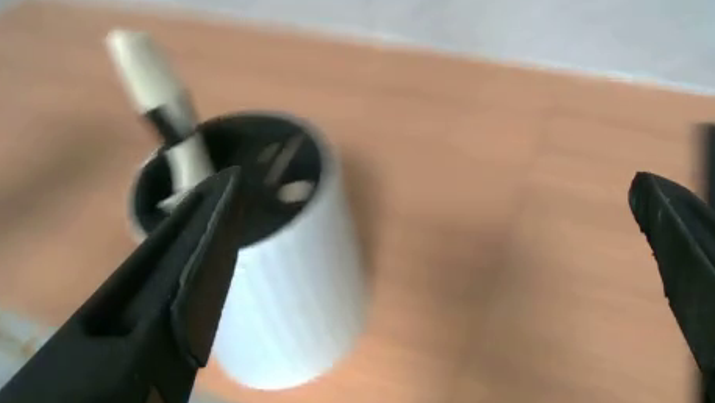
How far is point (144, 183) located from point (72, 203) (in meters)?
0.40

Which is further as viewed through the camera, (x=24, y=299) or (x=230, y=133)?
(x=24, y=299)

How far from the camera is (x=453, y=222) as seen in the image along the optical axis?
0.60 meters

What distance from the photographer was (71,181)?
767 mm

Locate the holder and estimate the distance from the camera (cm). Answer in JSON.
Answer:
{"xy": [275, 292], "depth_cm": 38.3}

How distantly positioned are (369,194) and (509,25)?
324mm

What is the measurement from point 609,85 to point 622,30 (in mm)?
73

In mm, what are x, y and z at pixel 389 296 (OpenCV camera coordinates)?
(36, 101, 548)

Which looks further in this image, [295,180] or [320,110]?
[320,110]

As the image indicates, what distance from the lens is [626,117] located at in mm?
641

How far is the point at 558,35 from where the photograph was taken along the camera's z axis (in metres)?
0.70

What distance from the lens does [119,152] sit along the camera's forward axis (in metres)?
0.79

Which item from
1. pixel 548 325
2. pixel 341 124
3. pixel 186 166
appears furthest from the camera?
pixel 341 124

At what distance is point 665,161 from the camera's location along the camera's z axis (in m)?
0.59

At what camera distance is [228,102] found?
2.651ft

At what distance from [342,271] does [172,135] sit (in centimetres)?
17.3

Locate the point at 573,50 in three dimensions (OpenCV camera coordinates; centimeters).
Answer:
(31.0, -21.7, 70.3)

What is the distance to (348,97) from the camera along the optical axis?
30.06 inches
